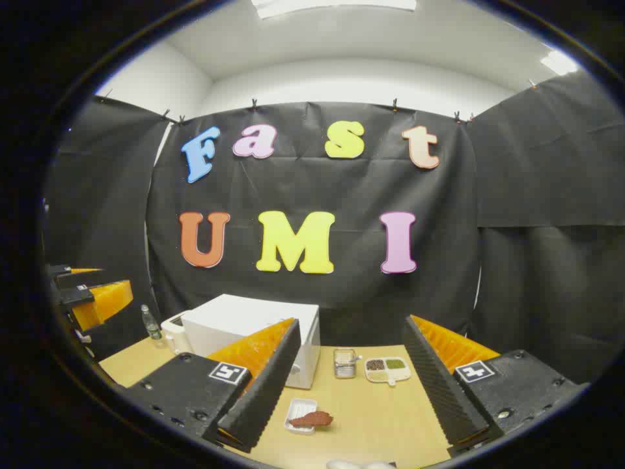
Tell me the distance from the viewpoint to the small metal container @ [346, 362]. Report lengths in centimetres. 59.0 centimetres
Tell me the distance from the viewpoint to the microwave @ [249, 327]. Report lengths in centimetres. 53.1 centimetres
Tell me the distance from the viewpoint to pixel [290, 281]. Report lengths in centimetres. 93.0 centimetres
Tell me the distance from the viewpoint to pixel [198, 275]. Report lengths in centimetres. 92.2 centimetres
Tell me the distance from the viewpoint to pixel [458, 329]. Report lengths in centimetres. 80.8 centimetres
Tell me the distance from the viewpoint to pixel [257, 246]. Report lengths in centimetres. 95.6 centimetres
